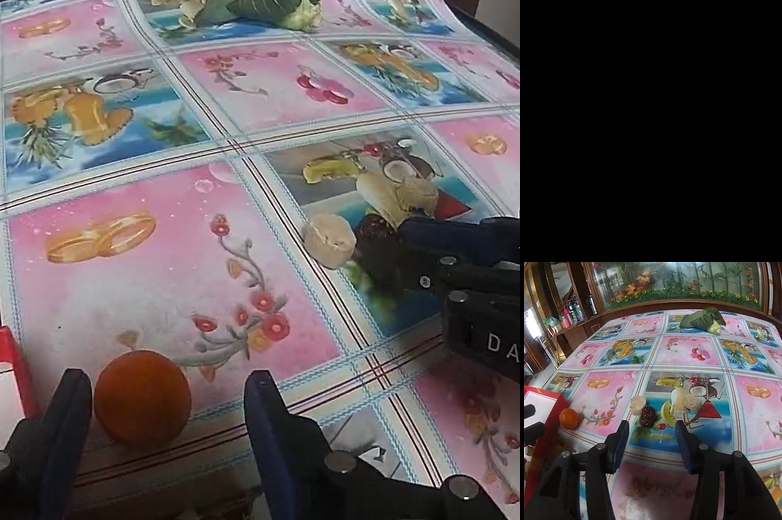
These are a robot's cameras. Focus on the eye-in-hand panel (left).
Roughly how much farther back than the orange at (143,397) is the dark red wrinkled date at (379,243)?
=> Depth difference is 2.6 in.
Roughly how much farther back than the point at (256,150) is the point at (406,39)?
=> Depth difference is 6.8 in.
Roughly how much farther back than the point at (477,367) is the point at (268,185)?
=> Depth difference is 2.1 in.
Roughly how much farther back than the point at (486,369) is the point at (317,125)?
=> Depth difference is 3.8 in.
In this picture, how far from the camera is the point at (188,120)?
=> That's 10.2 in.
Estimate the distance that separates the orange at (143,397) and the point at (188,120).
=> roughly 7.4 in
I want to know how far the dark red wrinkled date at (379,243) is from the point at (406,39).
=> Approximately 13.8 in.
